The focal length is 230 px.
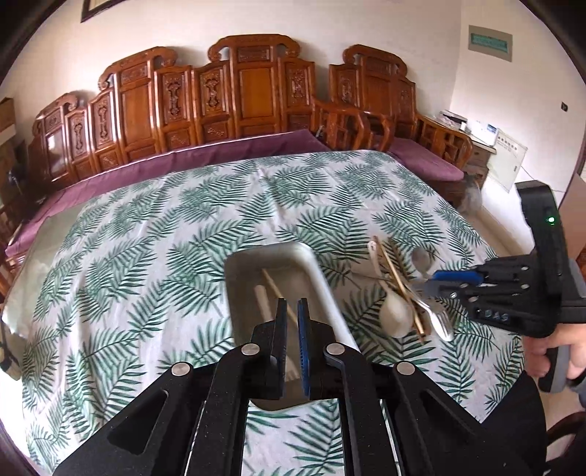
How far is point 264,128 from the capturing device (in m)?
1.158

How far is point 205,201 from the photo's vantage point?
482mm

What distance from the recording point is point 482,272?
0.172m

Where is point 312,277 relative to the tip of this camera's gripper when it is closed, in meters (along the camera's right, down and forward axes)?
(0.028, 0.007, 0.197)

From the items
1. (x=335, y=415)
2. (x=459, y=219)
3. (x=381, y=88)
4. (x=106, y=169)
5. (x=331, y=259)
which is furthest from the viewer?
(x=381, y=88)

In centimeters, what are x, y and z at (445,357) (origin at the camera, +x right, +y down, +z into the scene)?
(22.1, 15.8, 24.3)

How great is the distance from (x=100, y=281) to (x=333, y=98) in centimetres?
143.4

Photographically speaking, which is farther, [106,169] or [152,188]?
[106,169]

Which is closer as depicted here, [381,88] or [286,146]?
[286,146]

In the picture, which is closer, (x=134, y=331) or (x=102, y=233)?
(x=134, y=331)

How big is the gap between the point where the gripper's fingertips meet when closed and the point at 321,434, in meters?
0.182

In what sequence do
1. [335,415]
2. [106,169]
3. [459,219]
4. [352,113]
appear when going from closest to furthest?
[335,415] → [459,219] → [352,113] → [106,169]

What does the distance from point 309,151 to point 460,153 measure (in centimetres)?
99.6

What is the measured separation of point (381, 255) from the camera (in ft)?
1.225

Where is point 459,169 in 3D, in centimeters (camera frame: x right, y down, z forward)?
(98.1, -46.9, 100.6)

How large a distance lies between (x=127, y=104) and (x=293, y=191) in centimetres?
121.2

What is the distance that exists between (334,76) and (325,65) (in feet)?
0.325

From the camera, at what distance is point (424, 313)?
0.975 feet

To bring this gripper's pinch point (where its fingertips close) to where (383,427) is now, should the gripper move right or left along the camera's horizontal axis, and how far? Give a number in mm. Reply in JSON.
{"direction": "right", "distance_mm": 24}

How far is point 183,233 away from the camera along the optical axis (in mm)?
406

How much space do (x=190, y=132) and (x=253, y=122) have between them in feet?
1.200

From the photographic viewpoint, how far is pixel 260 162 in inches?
24.87

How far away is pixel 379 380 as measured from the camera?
0.068 meters

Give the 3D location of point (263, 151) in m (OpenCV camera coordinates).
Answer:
(-0.138, -0.456, 0.980)

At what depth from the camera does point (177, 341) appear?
25.6 cm

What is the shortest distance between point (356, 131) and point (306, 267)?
0.783 m

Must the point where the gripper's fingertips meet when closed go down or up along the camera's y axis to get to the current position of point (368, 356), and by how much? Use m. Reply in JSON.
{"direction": "down", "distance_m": 0.103}
